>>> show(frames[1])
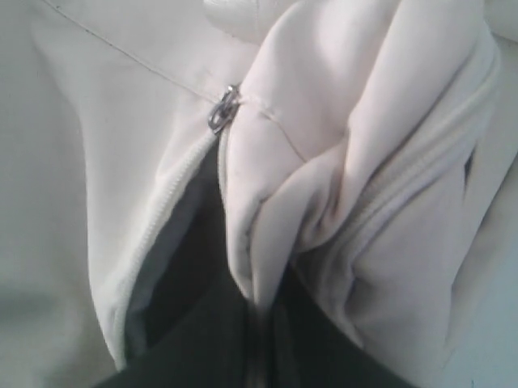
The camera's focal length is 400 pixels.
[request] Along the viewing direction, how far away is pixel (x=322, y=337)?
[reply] About 0.075 meters
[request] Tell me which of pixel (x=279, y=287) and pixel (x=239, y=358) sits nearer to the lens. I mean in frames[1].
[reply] Pixel (x=239, y=358)
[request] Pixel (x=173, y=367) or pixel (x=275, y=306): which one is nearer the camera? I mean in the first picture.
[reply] Pixel (x=173, y=367)
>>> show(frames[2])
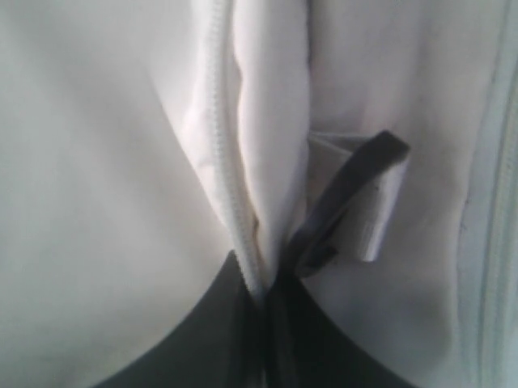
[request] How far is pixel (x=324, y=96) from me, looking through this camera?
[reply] About 0.121 meters
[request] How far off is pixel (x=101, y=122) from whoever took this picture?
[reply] About 0.141 meters
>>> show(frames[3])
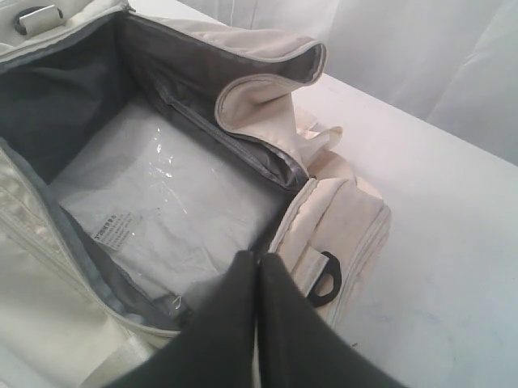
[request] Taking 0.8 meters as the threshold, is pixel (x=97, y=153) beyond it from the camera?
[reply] No
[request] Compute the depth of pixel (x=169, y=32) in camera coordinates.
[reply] About 0.432 meters
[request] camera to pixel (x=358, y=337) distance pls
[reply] About 0.457 meters
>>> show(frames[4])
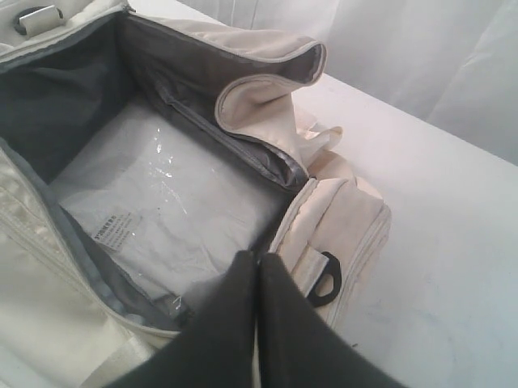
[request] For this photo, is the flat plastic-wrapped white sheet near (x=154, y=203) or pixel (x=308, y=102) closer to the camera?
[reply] The flat plastic-wrapped white sheet near (x=154, y=203)
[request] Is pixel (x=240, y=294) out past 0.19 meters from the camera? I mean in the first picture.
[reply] No
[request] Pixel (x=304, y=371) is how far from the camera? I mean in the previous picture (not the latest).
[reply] About 0.063 meters
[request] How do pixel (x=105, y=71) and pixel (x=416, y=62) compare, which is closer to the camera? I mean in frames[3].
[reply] Pixel (x=105, y=71)
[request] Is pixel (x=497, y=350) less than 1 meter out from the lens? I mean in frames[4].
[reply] Yes
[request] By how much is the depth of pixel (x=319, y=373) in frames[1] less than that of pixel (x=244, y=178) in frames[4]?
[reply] 0.403 meters
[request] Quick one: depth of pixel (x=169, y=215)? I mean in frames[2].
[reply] About 0.144 meters
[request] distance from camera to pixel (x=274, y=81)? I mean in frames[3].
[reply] About 0.493 meters
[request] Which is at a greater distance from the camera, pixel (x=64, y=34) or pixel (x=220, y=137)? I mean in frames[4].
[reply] Pixel (x=220, y=137)
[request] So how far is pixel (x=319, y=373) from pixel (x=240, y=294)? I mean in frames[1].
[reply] About 0.031 meters
